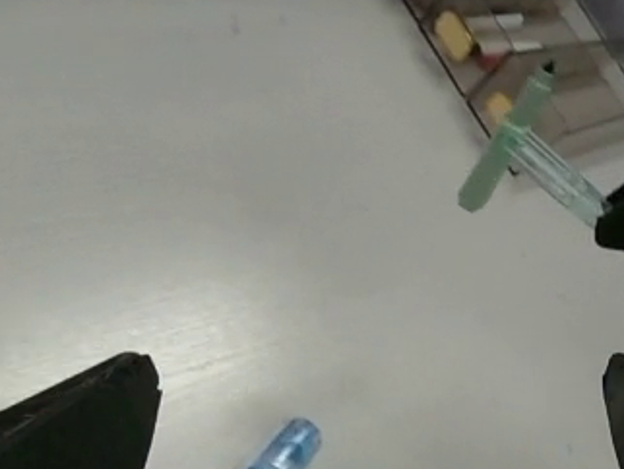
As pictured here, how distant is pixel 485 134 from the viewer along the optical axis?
62.3 centimetres

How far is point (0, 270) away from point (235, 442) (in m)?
0.142

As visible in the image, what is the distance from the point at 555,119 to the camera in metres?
0.653

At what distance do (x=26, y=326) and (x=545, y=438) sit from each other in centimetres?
32.4

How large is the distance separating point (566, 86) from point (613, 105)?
0.216 ft

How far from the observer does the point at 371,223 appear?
51.3 cm

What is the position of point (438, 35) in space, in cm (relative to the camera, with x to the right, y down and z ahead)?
(10.6, -16.4, 63.0)

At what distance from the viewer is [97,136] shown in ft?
1.483

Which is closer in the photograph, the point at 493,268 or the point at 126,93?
the point at 126,93

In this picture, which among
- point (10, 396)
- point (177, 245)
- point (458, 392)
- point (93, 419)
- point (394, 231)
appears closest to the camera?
point (93, 419)

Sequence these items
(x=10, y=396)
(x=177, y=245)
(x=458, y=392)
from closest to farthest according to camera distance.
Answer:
1. (x=10, y=396)
2. (x=177, y=245)
3. (x=458, y=392)

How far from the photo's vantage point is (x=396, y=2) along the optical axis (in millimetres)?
655

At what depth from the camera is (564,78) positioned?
71.8cm

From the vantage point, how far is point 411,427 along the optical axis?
1.459 feet

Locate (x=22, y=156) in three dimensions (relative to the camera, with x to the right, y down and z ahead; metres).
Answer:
(-0.151, -0.041, 0.425)

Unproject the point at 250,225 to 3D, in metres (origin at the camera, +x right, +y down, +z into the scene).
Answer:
(-0.035, -0.005, 0.468)

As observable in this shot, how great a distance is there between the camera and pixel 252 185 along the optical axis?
48.5 centimetres

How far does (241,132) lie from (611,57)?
44.6cm

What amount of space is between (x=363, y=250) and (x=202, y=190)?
0.360 ft

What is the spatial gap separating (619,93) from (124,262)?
563mm

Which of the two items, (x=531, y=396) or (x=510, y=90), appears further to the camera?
(x=510, y=90)

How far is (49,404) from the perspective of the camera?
11.7 centimetres

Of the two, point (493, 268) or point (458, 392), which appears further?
point (493, 268)
